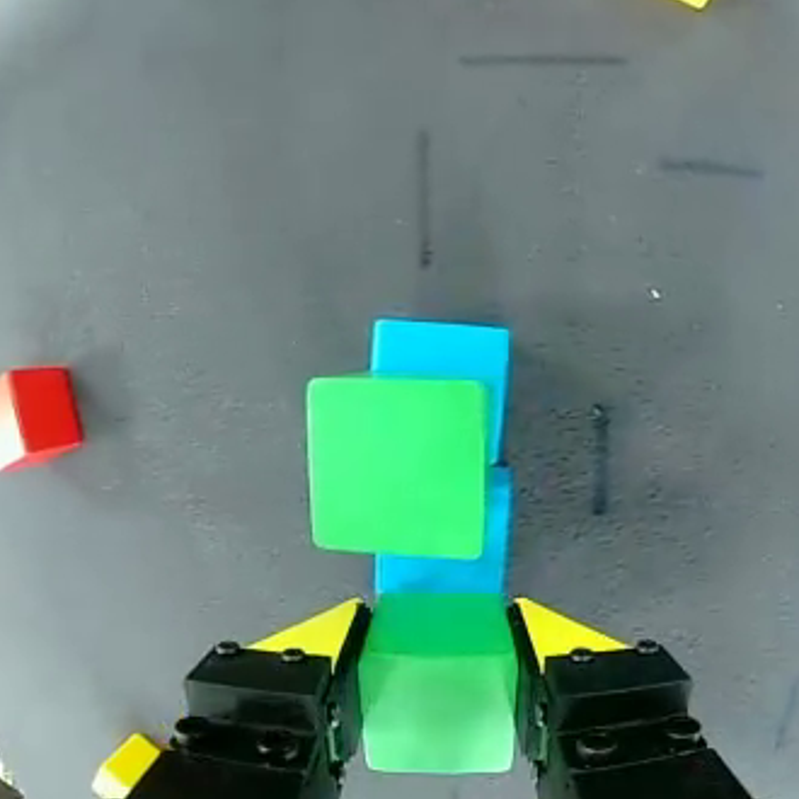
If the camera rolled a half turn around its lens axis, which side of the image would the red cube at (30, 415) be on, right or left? right
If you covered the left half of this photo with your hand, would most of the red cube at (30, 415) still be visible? no
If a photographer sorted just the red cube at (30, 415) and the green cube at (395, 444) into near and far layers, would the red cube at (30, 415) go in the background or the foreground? the background
